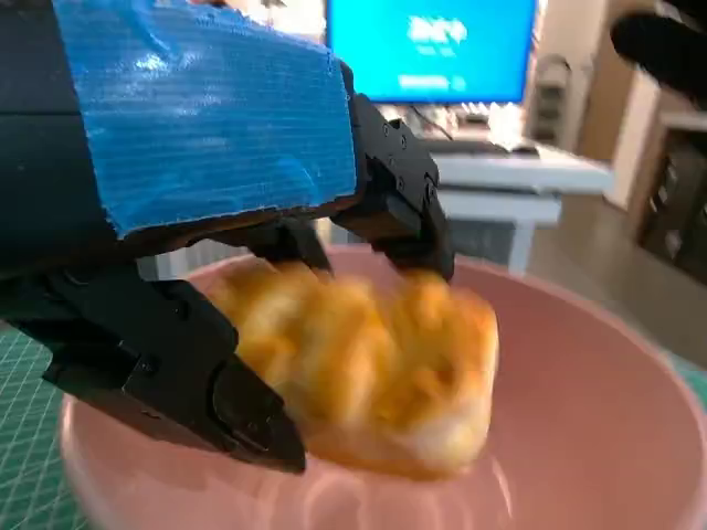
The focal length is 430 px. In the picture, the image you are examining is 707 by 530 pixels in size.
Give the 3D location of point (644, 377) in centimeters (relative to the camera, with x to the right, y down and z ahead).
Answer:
(11.4, 4.3, 16.7)

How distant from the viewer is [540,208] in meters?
1.077

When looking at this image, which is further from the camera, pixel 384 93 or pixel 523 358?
pixel 384 93

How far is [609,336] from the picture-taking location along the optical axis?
190mm

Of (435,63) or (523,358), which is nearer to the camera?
(523,358)

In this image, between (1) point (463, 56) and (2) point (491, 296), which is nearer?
(2) point (491, 296)

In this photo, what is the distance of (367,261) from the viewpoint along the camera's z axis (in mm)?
253

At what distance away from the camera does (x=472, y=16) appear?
3.764 feet

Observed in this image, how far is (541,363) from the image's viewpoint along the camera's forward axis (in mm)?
220

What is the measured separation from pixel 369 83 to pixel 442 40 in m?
0.232

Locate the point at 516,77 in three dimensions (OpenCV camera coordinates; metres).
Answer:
(0.477, -0.552, 1.249)

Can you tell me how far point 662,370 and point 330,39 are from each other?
3.627 feet

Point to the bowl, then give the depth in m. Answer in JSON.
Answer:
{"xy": [597, 387], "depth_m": 0.189}

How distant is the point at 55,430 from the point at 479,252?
3.992ft

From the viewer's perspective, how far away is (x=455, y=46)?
1165 millimetres

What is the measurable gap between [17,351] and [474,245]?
46.48 inches

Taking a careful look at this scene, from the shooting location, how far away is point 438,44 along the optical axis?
3.771 feet

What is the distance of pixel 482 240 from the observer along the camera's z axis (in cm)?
129.9

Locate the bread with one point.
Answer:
(365, 370)
